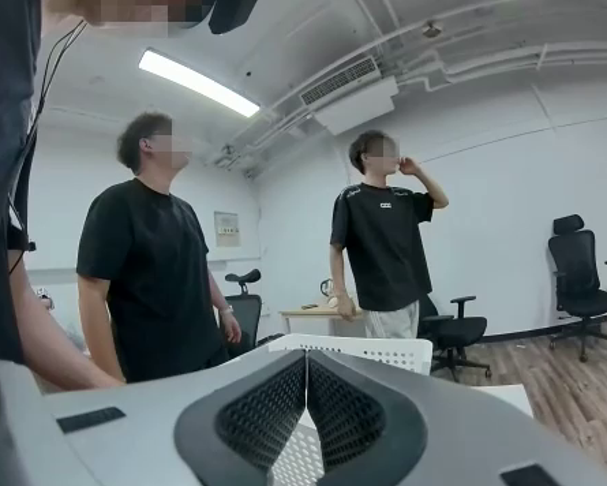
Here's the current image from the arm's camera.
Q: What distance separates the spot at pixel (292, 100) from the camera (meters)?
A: about 2.563 meters
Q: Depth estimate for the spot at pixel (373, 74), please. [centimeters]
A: about 173.8 centimeters
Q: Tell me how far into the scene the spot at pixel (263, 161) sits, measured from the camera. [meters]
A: about 3.616 meters
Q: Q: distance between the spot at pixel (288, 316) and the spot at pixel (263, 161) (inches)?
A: about 110.3 inches
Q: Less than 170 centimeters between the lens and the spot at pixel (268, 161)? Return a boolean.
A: false
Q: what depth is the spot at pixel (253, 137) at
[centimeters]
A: about 308.8 centimeters
